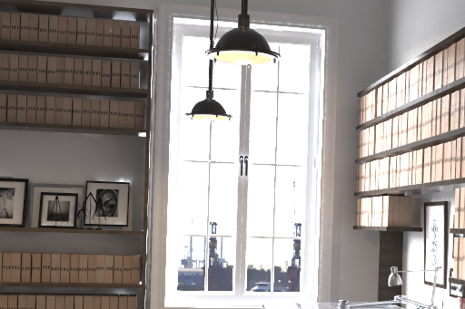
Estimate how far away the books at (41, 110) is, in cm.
633.3
